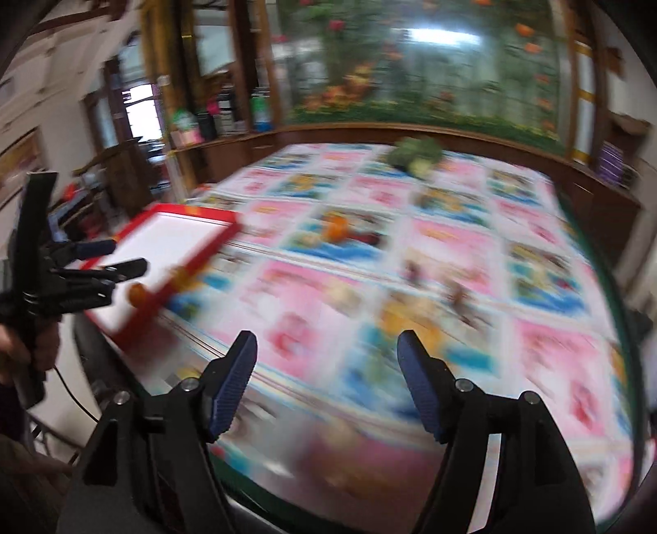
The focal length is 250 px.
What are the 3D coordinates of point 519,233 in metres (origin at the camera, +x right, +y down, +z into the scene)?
(0.291, -0.056, 0.294)

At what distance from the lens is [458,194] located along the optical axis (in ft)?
1.308

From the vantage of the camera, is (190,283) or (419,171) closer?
(190,283)

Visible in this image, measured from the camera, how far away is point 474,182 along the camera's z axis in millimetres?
438

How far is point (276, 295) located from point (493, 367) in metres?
0.216

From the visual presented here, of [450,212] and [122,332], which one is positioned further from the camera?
[450,212]

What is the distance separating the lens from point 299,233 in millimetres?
345

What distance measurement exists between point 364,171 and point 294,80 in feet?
3.962

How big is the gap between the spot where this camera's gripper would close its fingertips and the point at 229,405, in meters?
0.065

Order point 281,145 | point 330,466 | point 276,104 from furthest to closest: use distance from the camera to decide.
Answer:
point 281,145
point 276,104
point 330,466

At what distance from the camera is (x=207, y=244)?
30.9 cm

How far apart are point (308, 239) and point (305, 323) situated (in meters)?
0.137

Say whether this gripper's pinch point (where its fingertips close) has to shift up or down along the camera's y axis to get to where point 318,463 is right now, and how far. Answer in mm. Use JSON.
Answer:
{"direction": "down", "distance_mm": 88}

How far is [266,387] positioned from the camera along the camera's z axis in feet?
0.583

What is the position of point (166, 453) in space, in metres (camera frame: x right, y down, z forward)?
(-0.041, 0.047, 0.042)

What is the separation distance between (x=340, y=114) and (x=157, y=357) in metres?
1.438

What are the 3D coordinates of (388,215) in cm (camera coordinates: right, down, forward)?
(9.2, -8.2, 35.6)

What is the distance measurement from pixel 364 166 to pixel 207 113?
5.003 ft

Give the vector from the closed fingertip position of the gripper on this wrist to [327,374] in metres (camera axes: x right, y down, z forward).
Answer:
(0.000, 0.043, 0.054)

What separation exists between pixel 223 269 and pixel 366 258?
0.176 metres

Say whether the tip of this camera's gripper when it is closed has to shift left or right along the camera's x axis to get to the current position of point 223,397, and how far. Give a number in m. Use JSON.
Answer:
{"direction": "left", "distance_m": 0.035}

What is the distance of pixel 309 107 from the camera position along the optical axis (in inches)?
50.69

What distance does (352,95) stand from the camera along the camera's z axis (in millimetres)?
1139

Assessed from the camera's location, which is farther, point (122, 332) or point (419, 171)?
point (419, 171)

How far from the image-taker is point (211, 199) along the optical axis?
1.575 ft

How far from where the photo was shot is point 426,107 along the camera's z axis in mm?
1042

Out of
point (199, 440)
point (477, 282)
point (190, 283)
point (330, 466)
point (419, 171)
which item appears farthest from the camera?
point (419, 171)
